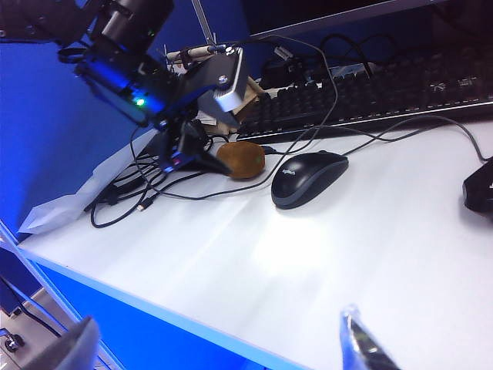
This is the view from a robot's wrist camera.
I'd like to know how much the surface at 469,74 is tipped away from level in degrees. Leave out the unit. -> 10
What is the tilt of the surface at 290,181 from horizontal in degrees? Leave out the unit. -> 25
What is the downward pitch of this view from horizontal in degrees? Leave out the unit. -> 30
